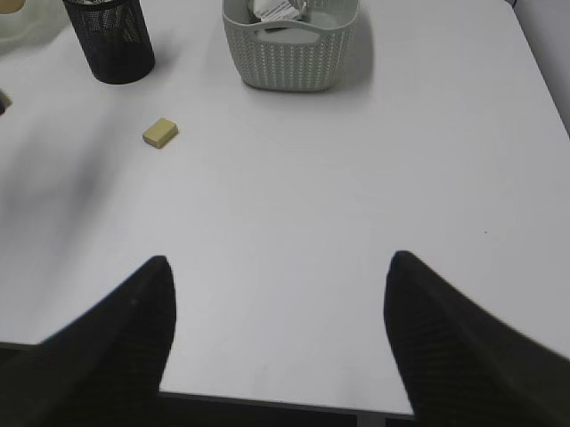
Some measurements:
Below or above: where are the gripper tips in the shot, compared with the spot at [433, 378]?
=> Above
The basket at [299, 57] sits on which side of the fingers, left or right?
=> Right
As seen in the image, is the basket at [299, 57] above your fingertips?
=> Yes
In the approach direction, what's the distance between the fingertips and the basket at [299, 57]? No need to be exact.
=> 39 cm
